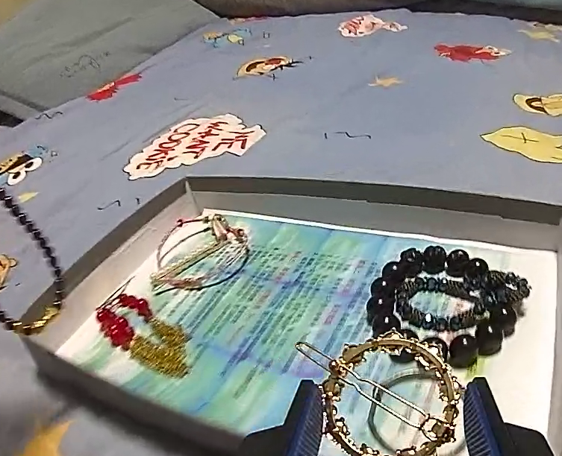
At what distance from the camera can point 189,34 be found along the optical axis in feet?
3.677

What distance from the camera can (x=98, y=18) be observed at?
1029mm

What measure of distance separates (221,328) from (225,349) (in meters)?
0.017

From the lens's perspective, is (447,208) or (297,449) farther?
(447,208)

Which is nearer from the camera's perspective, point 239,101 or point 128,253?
point 128,253

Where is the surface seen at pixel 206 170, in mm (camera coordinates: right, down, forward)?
(-76, -58, 456)

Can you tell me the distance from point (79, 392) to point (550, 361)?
256mm

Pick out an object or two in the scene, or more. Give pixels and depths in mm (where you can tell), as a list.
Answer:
- pink cord bracelet (201, 252)
- dark bead necklace (22, 271)
- round gold hair clip (392, 405): 191 mm
- pillow (75, 33): 958 mm

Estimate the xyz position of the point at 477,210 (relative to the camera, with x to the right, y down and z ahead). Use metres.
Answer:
(0.121, -0.013, 0.269)

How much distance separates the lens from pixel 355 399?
19.8 centimetres

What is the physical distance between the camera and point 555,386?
0.170 meters

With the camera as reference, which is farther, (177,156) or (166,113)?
(166,113)

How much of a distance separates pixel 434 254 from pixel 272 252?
0.111m

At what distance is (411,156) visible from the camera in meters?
0.397

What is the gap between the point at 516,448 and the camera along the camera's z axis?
0.249 feet

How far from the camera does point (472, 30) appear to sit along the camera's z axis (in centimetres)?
83.6

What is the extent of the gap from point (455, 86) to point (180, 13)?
933mm

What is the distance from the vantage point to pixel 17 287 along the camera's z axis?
14.38 inches
